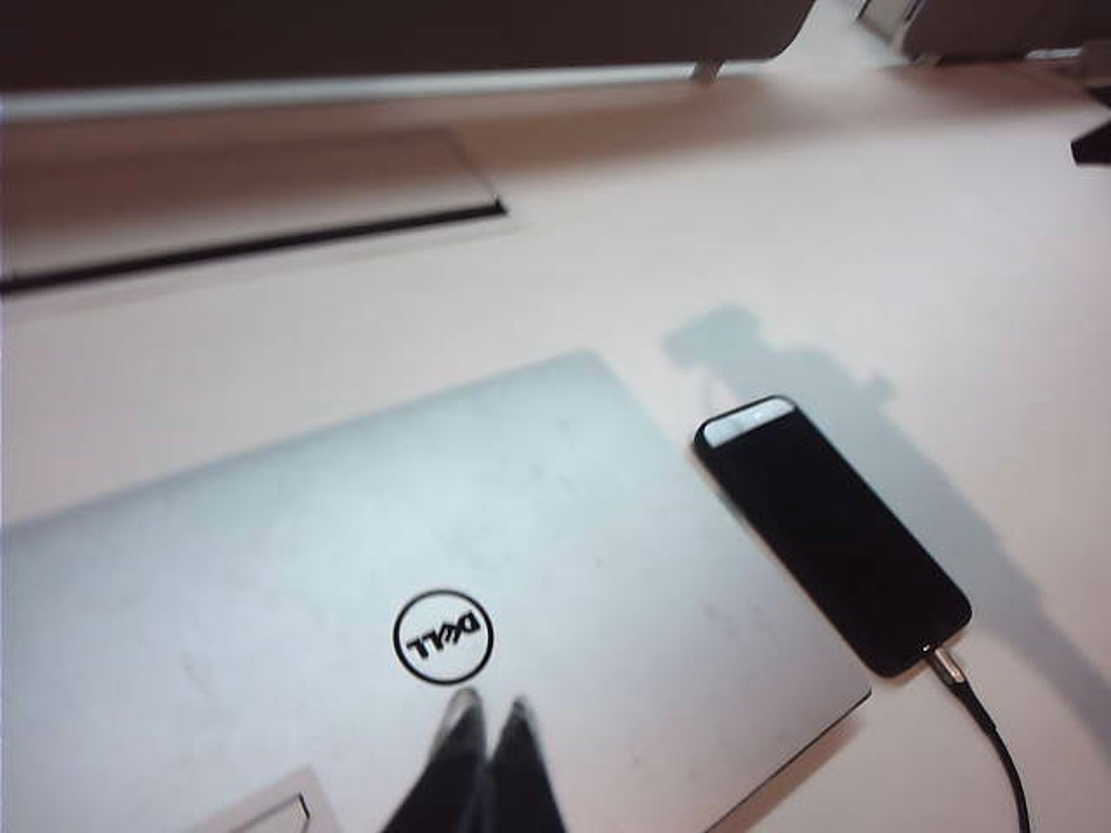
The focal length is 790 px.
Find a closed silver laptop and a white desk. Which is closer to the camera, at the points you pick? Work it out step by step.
Closed silver laptop: pixel (348, 592), depth ≈ 31.6 cm
White desk: pixel (782, 228), depth ≈ 63.9 cm
Depths: 31.6 < 63.9
Closer to the camera: closed silver laptop
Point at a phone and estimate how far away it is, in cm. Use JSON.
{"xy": [834, 537], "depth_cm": 41.6}
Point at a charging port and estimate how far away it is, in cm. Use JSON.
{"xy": [929, 653], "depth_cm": 39.7}
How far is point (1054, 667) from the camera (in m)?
0.419
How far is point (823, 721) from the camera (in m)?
0.342
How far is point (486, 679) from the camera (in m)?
0.310
